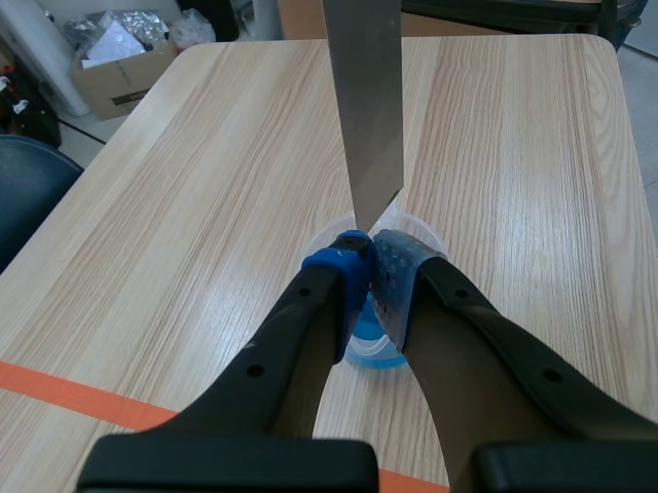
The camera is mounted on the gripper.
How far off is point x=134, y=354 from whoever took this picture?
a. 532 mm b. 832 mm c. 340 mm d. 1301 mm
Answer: c.
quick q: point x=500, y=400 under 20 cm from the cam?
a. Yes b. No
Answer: a.
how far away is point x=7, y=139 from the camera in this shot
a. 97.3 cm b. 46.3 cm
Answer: b.
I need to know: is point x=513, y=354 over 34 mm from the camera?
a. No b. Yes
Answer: b.
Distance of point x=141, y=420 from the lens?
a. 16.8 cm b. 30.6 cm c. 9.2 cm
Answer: b.
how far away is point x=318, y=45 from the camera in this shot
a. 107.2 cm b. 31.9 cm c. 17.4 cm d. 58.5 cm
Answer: d.
